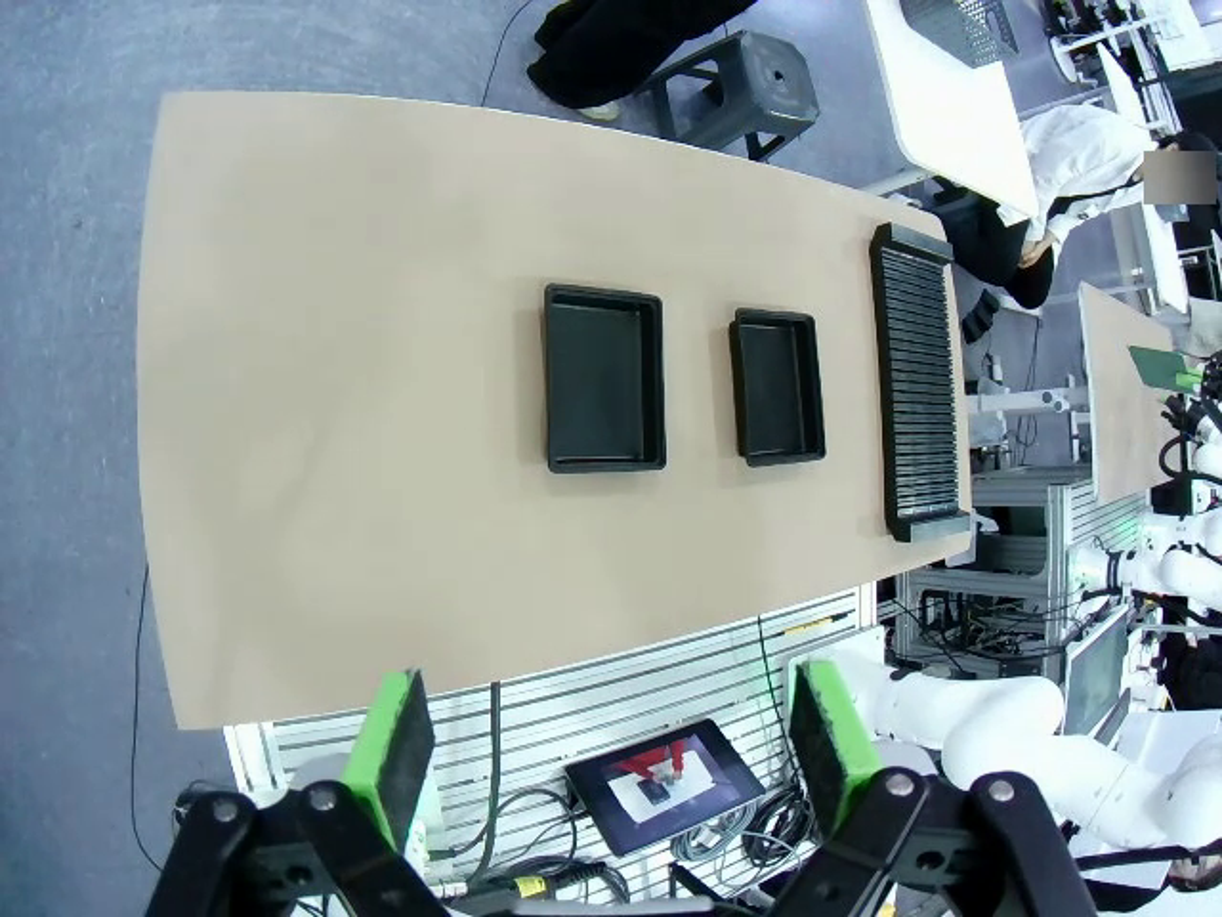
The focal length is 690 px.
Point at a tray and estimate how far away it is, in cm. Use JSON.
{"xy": [600, 333], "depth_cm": 72.7}
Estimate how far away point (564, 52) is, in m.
1.492
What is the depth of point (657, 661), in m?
0.927
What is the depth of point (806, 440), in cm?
87.7
